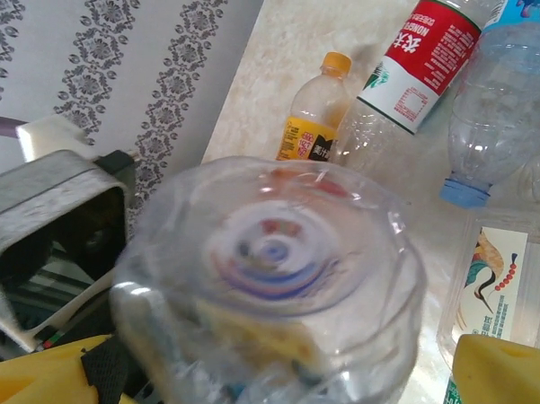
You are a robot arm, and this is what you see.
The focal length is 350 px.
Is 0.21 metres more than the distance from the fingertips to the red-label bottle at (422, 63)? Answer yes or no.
No
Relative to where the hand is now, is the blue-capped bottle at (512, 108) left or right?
Right
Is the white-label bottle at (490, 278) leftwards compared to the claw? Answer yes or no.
No
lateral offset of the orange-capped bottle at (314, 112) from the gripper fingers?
2.9 centimetres right
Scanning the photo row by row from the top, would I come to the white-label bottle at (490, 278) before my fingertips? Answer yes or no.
Yes
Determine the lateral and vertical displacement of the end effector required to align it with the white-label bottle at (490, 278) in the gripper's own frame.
11.9 centimetres right, 4.9 centimetres down
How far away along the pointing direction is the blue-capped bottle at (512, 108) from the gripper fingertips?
17.0 centimetres
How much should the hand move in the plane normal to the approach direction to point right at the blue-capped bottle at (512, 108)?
14.8 centimetres right, 3.8 centimetres up
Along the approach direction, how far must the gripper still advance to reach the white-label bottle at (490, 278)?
10.2 centimetres
